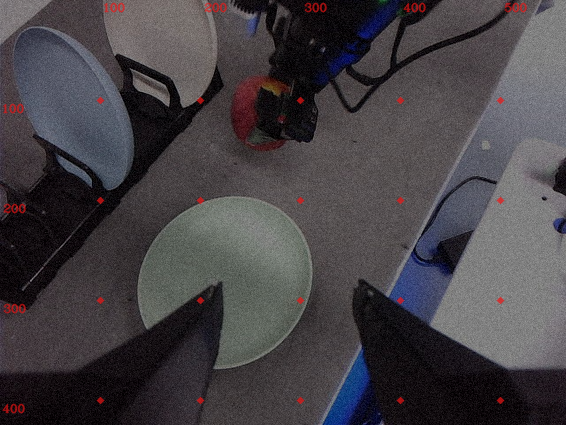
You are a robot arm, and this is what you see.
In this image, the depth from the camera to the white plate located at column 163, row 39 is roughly 55.5 cm.
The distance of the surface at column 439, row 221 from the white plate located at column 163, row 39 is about 92.1 cm.
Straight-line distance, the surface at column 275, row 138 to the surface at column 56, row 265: 31.5 cm.
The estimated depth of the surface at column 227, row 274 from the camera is 47.6 cm.
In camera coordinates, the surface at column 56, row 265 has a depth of 50.1 cm.
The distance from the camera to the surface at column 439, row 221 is 118.7 cm.
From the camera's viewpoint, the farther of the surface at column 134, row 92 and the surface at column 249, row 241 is the surface at column 134, row 92.
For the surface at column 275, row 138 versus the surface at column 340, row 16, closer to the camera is the surface at column 340, row 16.
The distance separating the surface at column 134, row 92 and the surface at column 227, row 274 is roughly 30.8 cm.
